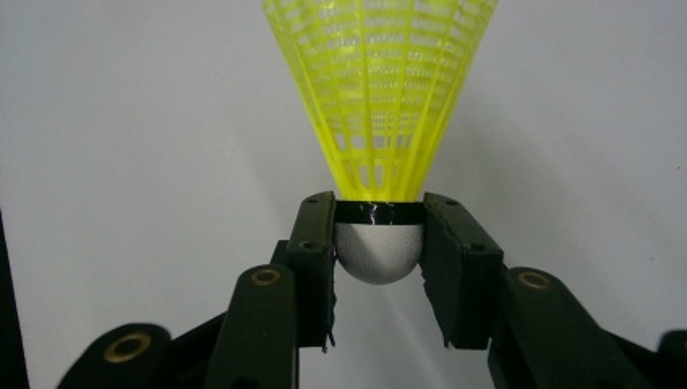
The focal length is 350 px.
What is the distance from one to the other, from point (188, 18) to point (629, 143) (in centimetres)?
24.8

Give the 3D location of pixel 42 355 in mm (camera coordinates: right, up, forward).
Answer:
(-135, -73, 158)

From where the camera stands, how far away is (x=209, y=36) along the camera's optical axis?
0.21m

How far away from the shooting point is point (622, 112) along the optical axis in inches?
6.49

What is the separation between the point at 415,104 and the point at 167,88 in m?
0.17

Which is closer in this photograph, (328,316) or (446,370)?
(328,316)

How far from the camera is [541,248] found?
149 mm

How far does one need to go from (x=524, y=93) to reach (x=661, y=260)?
92 mm

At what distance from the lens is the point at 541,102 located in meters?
0.17

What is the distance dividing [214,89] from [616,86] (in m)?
0.21

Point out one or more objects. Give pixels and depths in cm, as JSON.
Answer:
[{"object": "cork", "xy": [378, 250], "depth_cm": 9.0}]

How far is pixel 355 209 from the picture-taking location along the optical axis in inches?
3.56

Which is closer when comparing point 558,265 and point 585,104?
point 558,265

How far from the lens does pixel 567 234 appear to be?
150 mm

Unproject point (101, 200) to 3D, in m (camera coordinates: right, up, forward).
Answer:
(-0.125, -0.003, 0.181)

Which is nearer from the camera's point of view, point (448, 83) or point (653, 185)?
point (448, 83)

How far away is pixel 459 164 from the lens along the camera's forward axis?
6.53 inches

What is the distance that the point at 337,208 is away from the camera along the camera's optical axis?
9.4 centimetres
